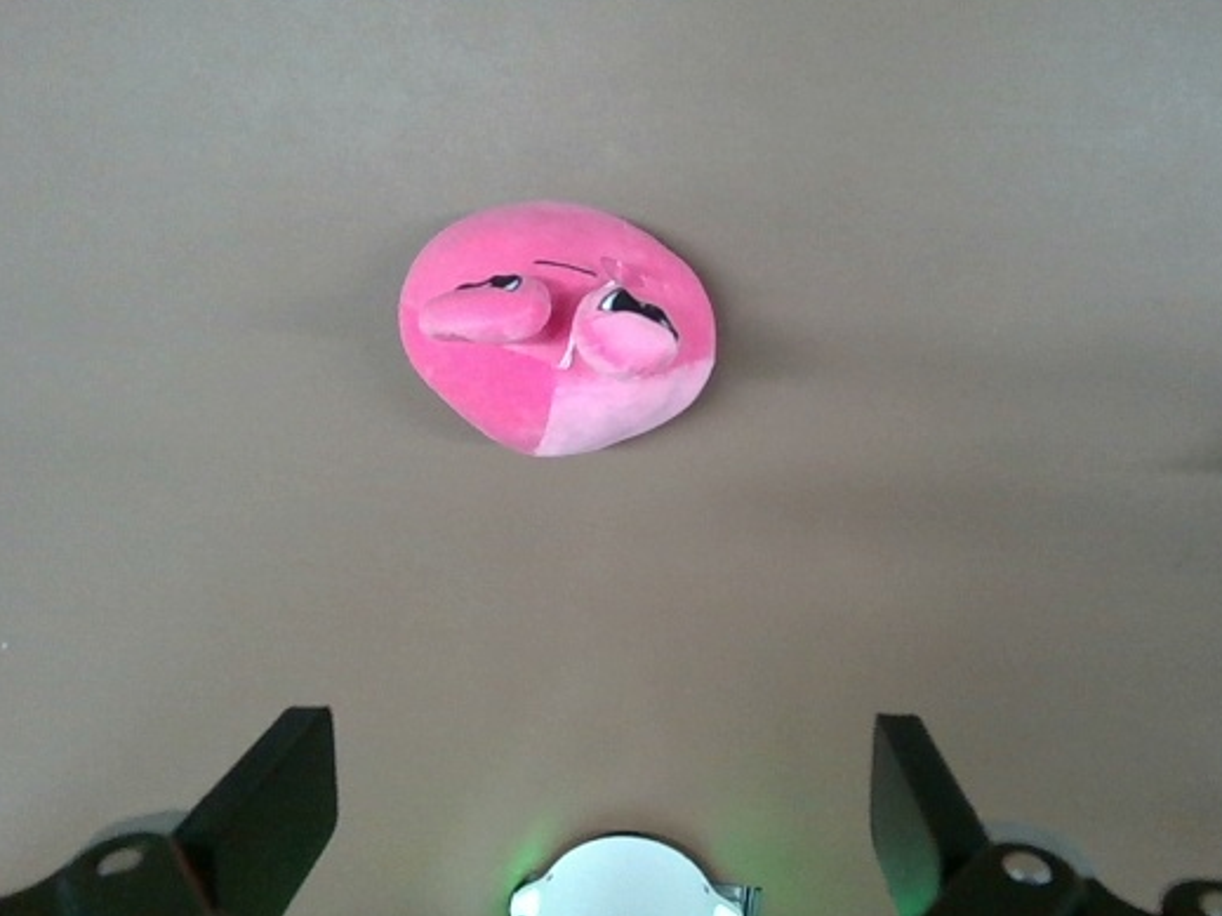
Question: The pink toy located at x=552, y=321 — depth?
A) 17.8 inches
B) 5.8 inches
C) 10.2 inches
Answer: A

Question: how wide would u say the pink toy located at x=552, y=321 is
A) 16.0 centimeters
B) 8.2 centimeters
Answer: A

